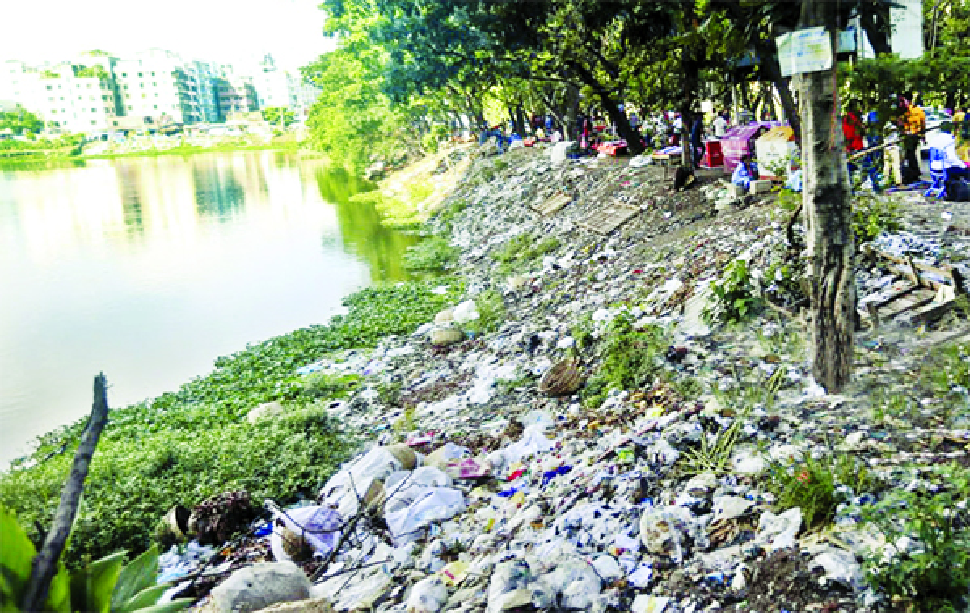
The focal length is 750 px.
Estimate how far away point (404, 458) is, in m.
5.26
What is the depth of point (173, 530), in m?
5.17
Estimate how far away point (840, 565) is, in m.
2.76
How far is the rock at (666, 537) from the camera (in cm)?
332.4
